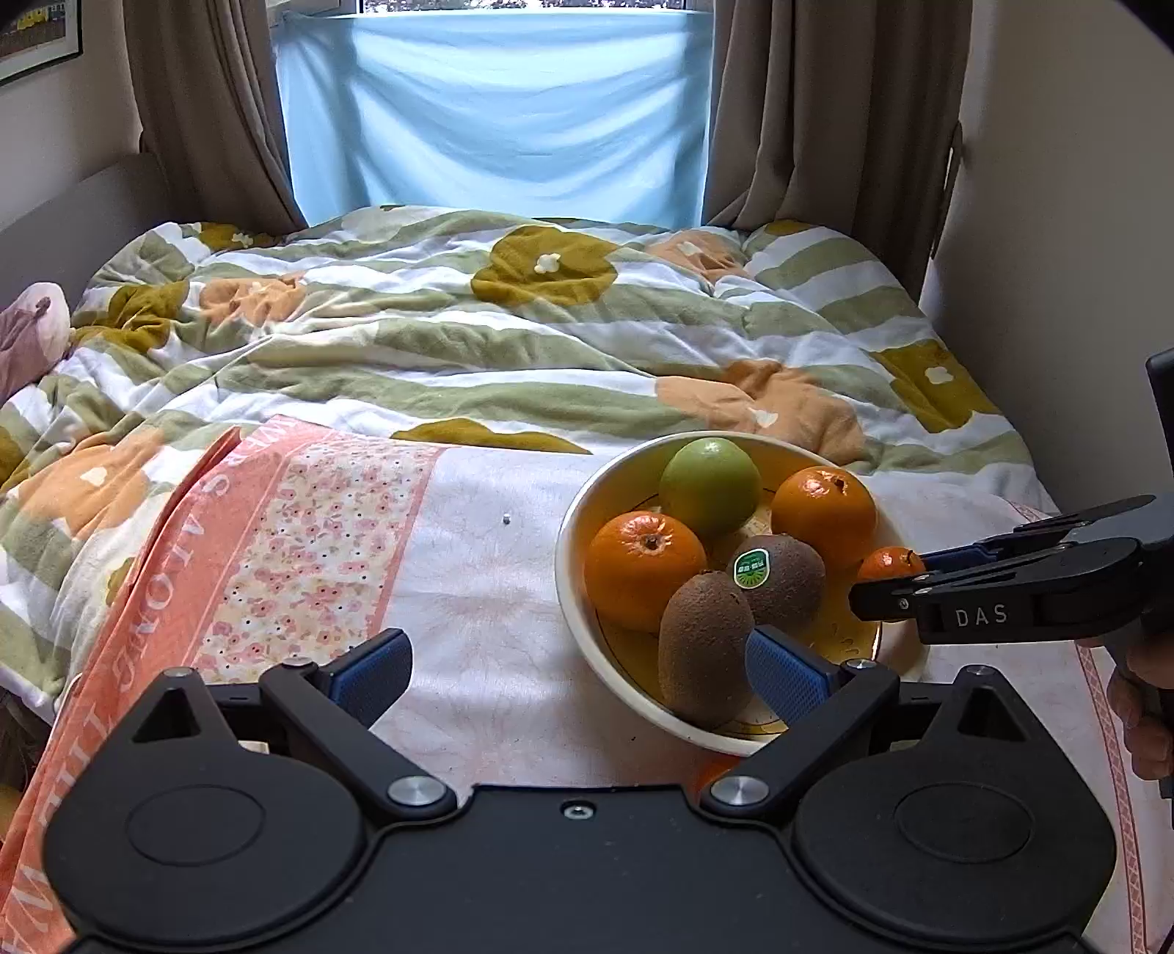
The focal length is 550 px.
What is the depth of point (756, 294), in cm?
84.9
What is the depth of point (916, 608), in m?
0.165
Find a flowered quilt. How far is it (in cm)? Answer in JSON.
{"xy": [409, 323], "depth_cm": 78.4}
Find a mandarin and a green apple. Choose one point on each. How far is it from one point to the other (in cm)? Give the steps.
Mandarin: at (642, 555), depth ≈ 24.6 cm
Green apple: at (711, 481), depth ≈ 28.1 cm
Offset in the image plane ≈ 5.4 cm
Depth offset = 28.1 - 24.6 = 3.5 cm
Total distance = sqrt(offset in the image plane^2 + depth offset^2) = sqrt(5.4^2 + 3.5^2) = 6.4 cm
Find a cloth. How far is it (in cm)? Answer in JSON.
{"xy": [837, 100], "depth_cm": 82.9}
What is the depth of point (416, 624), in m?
0.275
